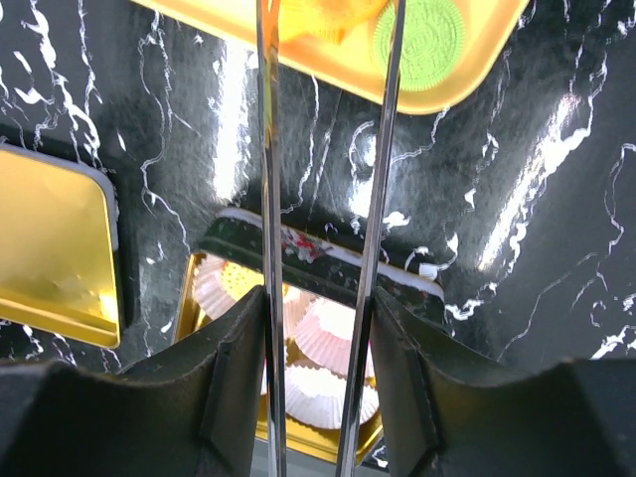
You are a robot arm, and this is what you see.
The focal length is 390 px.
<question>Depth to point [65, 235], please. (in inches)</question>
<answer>About 11.9 inches.</answer>
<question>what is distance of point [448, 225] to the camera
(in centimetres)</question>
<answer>Roughly 24.8 centimetres.</answer>
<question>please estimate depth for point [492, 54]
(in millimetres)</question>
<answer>I'd estimate 181 millimetres.</answer>
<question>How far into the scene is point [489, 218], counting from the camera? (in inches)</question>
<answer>Around 9.5 inches.</answer>
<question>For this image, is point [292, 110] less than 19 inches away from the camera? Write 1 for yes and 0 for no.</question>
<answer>1</answer>
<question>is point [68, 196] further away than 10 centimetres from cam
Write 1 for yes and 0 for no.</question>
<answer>1</answer>
